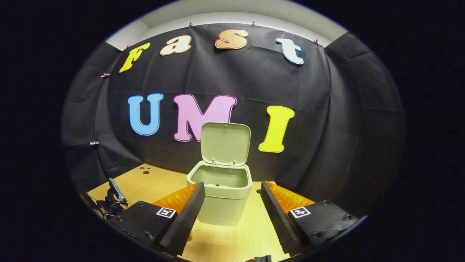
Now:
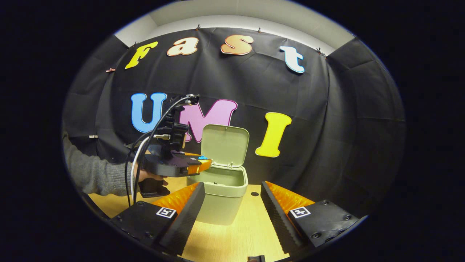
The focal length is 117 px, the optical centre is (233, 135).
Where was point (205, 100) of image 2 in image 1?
[202, 97]
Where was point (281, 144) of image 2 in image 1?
[285, 138]
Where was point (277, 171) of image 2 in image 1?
[283, 167]
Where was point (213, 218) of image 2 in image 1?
[217, 219]
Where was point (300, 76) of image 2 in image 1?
[300, 68]
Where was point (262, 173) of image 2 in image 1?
[267, 170]
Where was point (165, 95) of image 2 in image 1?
[161, 95]
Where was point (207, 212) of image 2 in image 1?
[210, 214]
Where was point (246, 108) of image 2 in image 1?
[246, 103]
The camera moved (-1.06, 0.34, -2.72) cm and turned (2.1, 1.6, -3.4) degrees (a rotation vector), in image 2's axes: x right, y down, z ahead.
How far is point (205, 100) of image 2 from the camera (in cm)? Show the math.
In image 1: (202, 97)
Lens distortion: too large to triangulate
Depth by eye ~ 59.0 cm
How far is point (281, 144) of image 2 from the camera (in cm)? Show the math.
In image 1: (285, 138)
Lens distortion: small
With the camera's turn undone = (285, 138) rotated by (-2.1, -1.6, 3.4) degrees = (281, 145)
Parallax in y = 145 - 144 = 1 px, too small to triangulate
Depth by eye ~ 65.8 cm
